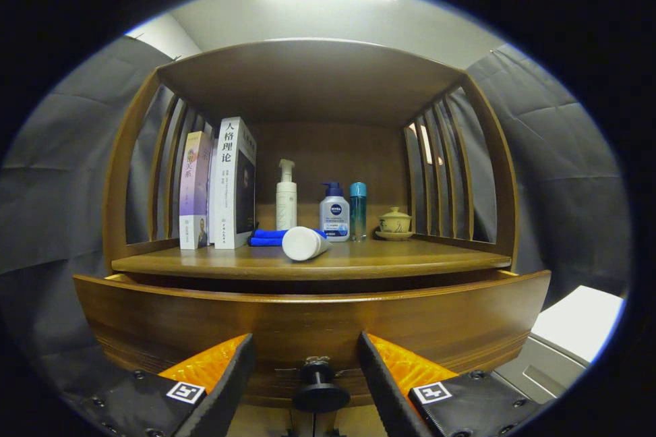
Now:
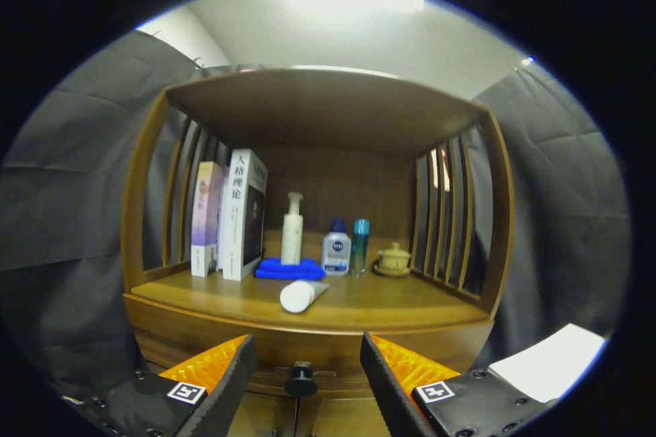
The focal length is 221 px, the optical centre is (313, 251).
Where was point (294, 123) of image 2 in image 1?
[280, 94]
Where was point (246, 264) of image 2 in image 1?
[239, 233]
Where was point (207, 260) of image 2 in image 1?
[197, 232]
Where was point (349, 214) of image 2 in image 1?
[344, 180]
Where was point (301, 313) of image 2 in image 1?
[308, 261]
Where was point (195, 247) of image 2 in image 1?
[183, 218]
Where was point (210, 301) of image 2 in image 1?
[201, 261]
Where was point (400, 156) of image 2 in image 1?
[387, 124]
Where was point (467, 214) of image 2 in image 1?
[465, 172]
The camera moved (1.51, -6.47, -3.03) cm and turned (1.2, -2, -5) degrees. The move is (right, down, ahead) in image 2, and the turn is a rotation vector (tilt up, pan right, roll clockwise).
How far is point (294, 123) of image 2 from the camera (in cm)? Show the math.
Match in image 1: (280, 94)
Lens distortion: too large to triangulate
Estimated depth ≈ 37.8 cm
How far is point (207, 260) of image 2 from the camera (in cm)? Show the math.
Match in image 1: (197, 232)
Lens distortion: too large to triangulate
Estimated depth ≈ 36.0 cm
